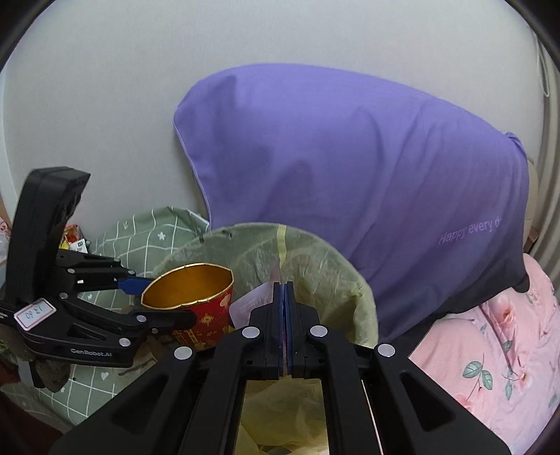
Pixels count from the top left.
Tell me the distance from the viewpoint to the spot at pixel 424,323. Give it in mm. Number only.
397
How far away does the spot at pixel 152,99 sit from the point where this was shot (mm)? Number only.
270
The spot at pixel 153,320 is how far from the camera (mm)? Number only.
125
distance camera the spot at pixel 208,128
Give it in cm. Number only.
27.4
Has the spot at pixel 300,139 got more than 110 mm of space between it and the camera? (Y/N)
Y
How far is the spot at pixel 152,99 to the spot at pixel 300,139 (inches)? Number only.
10.8
